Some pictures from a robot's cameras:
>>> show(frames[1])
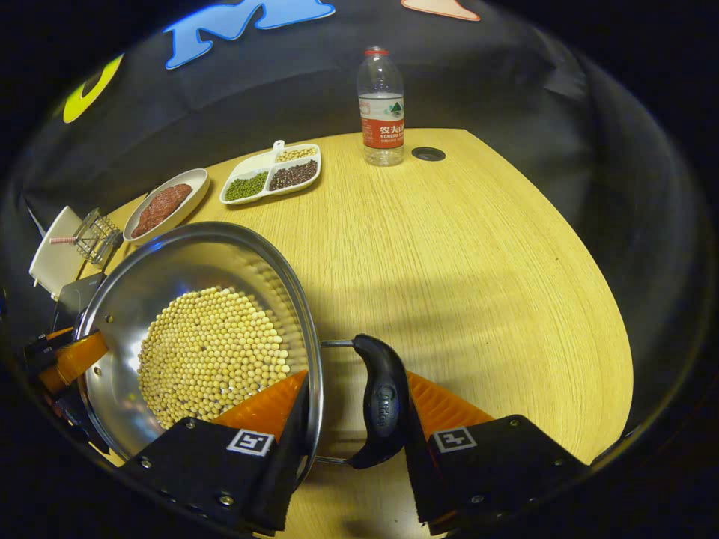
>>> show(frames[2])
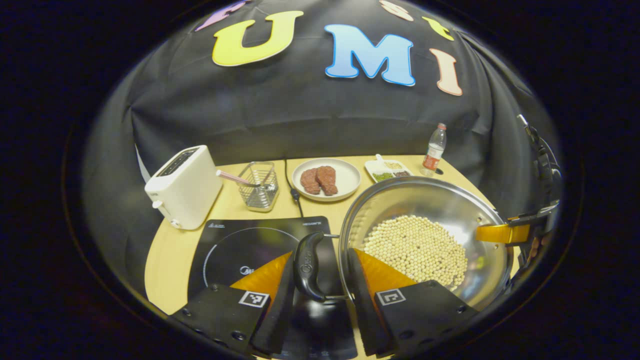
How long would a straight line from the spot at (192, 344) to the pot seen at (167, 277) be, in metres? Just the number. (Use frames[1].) 0.081
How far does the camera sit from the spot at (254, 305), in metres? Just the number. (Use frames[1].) 0.183
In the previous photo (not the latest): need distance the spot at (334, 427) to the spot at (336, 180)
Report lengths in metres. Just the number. 0.303
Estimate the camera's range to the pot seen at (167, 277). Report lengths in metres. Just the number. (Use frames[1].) 0.181
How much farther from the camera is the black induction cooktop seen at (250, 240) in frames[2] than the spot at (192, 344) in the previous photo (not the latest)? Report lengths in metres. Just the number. 0.097
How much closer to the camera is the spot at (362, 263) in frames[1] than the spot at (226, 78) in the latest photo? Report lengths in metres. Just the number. 0.130
